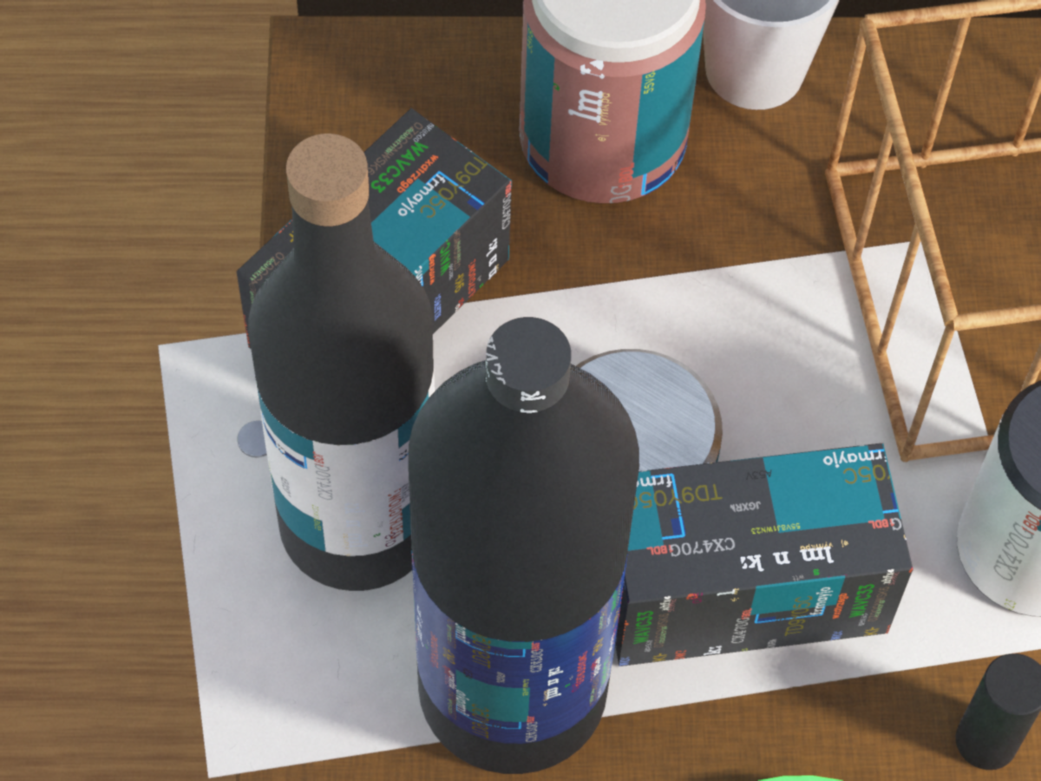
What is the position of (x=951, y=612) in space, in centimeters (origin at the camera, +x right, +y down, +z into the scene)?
(20.3, 10.5, 115.0)

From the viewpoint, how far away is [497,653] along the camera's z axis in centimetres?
98.4

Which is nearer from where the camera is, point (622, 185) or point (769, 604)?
point (769, 604)

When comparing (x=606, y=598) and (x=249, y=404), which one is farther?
(x=249, y=404)

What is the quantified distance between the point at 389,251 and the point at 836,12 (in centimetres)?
64.0

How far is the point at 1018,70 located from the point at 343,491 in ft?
1.55

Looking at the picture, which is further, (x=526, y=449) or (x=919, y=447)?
(x=919, y=447)

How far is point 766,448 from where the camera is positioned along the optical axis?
1.19 m

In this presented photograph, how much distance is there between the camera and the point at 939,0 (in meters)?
1.68

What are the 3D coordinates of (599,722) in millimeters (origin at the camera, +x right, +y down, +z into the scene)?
(37, 153, 1121)

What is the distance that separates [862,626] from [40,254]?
118.2 centimetres

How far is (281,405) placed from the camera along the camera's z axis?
1.00m

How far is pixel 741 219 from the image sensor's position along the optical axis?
4.113 ft

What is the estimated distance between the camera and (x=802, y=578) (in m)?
1.07

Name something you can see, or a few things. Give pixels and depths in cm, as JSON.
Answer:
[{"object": "cylinder", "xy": [1000, 712], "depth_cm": 105.5}, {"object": "bottle", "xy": [519, 550], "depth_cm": 90.0}]

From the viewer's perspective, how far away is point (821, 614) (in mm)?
1111

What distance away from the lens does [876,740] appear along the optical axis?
3.672 feet

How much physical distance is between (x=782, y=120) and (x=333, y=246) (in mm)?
425
